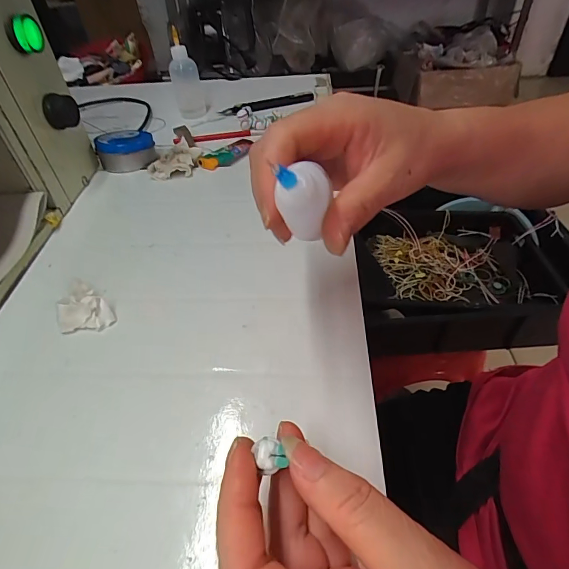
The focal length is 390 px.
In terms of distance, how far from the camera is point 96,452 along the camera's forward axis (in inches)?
8.93

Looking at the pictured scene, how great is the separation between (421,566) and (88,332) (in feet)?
0.825

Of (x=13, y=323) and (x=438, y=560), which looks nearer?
(x=438, y=560)

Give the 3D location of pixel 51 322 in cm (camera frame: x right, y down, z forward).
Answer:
(-17.5, 2.8, 29.4)

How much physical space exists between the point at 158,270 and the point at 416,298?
44.9 cm

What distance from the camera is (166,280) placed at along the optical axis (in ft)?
1.055

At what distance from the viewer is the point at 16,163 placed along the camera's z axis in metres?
0.343

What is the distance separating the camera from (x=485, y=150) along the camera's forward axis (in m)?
0.261

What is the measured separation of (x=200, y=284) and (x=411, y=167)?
7.21 inches

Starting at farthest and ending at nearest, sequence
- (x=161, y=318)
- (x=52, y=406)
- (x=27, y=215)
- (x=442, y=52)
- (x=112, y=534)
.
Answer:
(x=442, y=52), (x=27, y=215), (x=161, y=318), (x=52, y=406), (x=112, y=534)

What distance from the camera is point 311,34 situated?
5.943 feet

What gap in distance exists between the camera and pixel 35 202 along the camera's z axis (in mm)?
359

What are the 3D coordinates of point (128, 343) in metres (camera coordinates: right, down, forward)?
(-0.111, 0.042, 0.279)

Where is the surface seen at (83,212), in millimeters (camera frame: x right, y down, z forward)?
(-200, -71, 391)

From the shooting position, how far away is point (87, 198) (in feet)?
1.335

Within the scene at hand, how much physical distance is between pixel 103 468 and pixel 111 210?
0.260 meters

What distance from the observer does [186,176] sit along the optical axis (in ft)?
1.389

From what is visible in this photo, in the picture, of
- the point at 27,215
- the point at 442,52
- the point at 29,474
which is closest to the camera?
the point at 29,474

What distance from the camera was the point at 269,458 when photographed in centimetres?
15.3

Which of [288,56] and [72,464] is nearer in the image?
[72,464]

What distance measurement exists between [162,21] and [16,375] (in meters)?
0.615

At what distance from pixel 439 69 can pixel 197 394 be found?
1935 millimetres

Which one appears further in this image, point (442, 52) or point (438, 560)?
point (442, 52)
